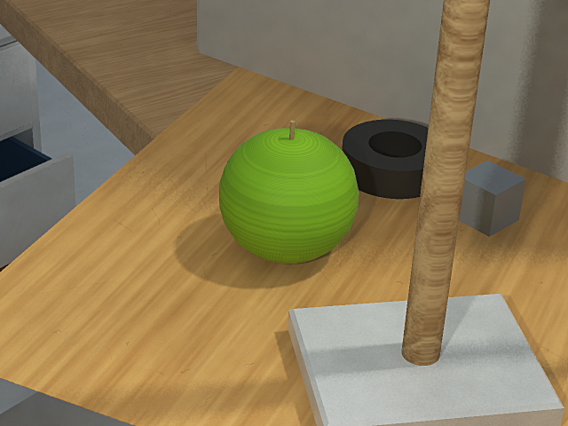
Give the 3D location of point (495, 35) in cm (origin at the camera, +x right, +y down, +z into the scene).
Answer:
(12.5, -10.5, 73.4)

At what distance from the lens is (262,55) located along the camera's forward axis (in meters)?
0.847

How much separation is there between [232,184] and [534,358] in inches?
6.85

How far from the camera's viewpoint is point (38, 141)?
1.803m

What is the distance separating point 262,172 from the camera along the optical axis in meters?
0.624

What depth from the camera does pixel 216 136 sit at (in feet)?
2.552

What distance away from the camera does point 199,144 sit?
2.520 feet

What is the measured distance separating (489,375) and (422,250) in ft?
0.237

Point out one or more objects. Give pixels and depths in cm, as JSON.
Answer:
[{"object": "block", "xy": [491, 198], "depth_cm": 68.2}]

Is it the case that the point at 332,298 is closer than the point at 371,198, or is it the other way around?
the point at 332,298

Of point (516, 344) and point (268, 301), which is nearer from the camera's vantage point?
point (516, 344)

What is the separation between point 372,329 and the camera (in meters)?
0.592

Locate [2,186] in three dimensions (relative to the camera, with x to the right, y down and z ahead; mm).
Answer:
(-374, -35, 1648)

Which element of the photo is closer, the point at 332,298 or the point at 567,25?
the point at 332,298

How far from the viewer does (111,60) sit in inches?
34.00

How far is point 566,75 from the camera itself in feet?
2.356

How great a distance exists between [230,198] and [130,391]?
0.119m

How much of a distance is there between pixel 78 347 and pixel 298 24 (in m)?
0.311
